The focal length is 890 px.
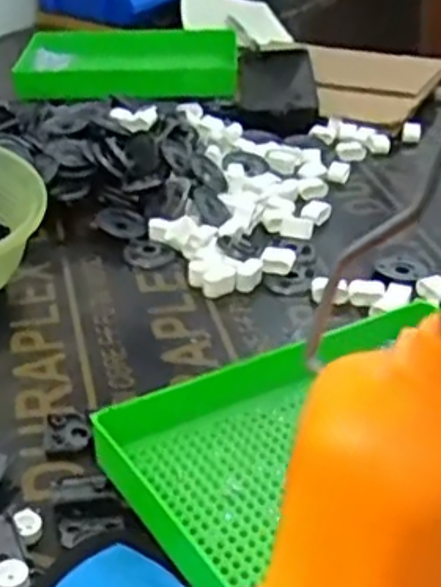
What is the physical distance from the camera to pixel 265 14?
47.95 inches

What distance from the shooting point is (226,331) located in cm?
61.9

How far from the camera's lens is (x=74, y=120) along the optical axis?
794mm

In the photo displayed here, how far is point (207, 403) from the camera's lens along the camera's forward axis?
509mm

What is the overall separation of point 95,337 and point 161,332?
4.8 centimetres

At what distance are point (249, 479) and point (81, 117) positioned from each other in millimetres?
443

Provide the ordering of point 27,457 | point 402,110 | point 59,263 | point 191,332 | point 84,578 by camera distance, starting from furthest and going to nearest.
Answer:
1. point 402,110
2. point 59,263
3. point 191,332
4. point 27,457
5. point 84,578

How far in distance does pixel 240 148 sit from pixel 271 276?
0.23 meters

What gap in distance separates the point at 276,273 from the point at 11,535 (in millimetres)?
311

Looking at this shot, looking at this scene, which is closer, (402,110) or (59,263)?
(59,263)

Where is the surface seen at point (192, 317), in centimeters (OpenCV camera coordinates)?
(-2.0, 1.7, 62.8)

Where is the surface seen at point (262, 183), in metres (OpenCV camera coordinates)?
(0.035, -0.096, 0.789)

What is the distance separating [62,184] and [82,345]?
0.652 ft

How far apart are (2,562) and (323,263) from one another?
0.37 metres

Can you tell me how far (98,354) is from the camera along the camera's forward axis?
1.904 ft

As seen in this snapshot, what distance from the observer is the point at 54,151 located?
29.98 inches

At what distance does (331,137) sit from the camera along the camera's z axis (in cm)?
89.6

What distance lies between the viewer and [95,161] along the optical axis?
739mm

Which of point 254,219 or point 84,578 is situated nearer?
point 84,578

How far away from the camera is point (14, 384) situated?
0.55 metres

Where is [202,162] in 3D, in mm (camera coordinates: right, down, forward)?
(-16, -111, 770)

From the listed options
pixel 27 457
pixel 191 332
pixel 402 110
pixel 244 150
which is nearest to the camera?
pixel 27 457

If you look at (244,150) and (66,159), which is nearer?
(66,159)
